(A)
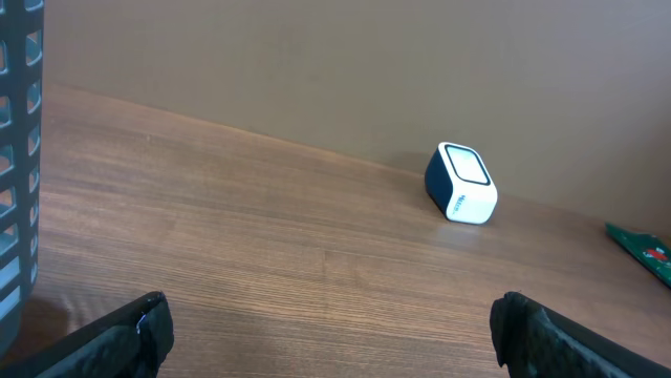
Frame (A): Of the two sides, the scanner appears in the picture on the right.
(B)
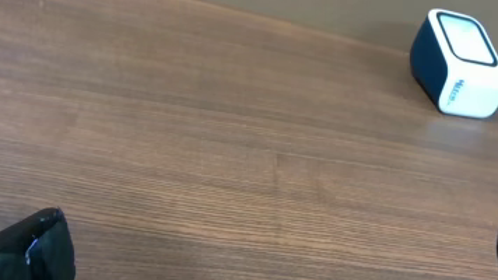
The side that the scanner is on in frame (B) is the right.
